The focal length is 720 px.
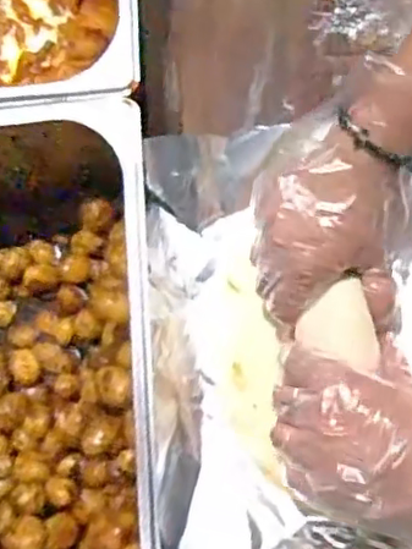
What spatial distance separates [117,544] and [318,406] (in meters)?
0.17

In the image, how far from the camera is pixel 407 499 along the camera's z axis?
1.247 ft

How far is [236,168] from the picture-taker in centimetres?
49.5

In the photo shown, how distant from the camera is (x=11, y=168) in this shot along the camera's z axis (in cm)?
54.8

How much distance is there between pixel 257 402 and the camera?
497 millimetres

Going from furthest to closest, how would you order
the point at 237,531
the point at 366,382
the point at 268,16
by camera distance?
1. the point at 268,16
2. the point at 237,531
3. the point at 366,382

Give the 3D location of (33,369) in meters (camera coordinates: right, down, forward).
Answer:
(-0.121, 0.067, 0.530)

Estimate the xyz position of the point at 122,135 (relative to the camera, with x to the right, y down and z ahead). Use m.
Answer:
(-0.049, -0.084, 0.435)

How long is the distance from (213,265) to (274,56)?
160mm

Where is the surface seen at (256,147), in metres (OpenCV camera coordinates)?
(0.035, -0.089, 0.494)

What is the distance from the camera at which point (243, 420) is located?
0.50m

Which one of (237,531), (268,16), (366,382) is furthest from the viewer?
(268,16)

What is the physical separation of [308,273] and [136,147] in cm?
12.8

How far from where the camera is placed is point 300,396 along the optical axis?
0.42 metres

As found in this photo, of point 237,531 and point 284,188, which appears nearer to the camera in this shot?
point 284,188

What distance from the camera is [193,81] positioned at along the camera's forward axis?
1.741 feet

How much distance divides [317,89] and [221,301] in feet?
0.55

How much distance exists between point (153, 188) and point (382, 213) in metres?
0.17

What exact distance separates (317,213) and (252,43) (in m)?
0.18

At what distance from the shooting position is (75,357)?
1.767 ft

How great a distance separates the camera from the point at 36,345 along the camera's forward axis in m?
0.55

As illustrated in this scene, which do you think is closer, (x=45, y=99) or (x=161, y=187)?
(x=45, y=99)

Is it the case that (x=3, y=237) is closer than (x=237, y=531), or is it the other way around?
(x=237, y=531)
